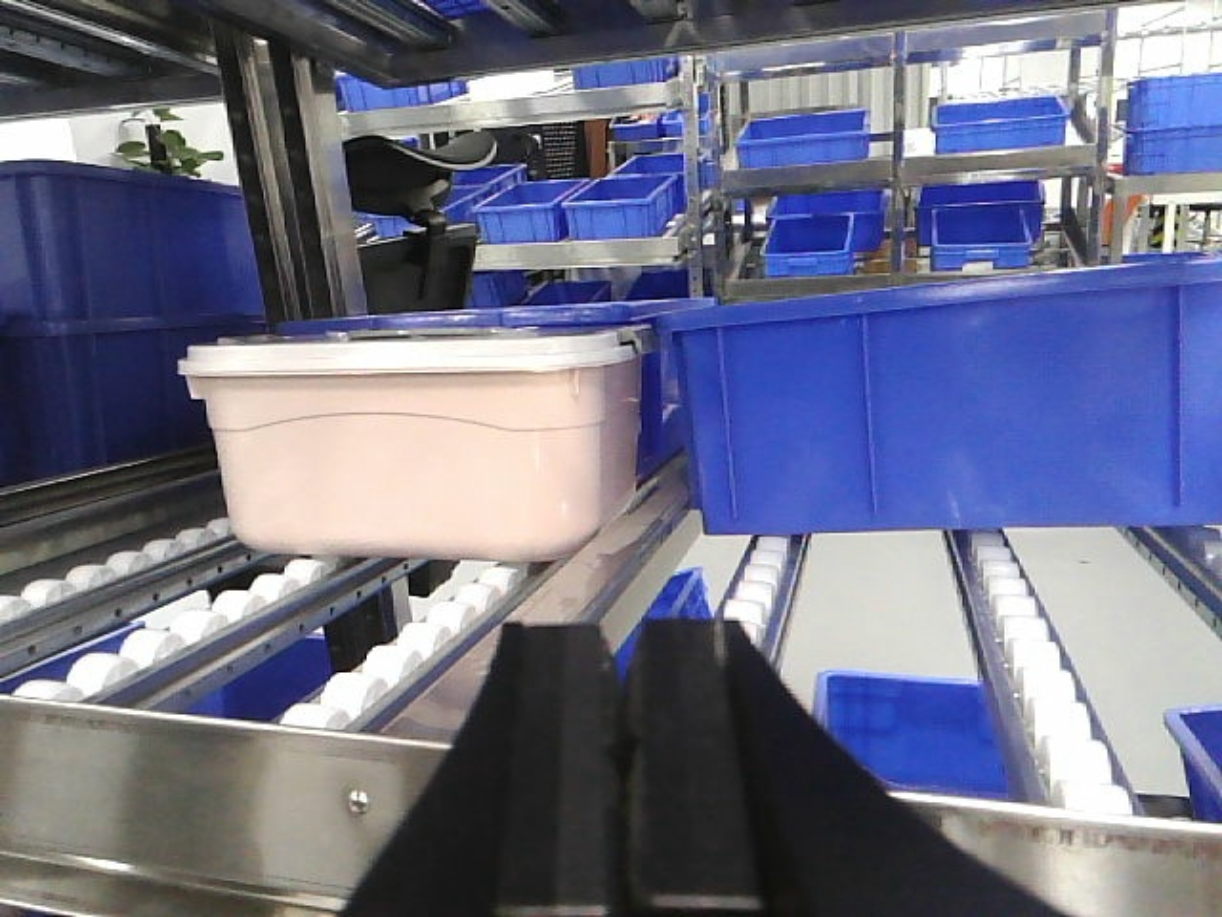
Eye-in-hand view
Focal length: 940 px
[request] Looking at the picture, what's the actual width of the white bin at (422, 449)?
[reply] 155 mm.
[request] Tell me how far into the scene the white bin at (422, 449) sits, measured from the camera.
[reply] 632 mm.
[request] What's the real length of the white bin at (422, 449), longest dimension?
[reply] 296 mm.
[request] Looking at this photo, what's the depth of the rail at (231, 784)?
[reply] 382 mm.
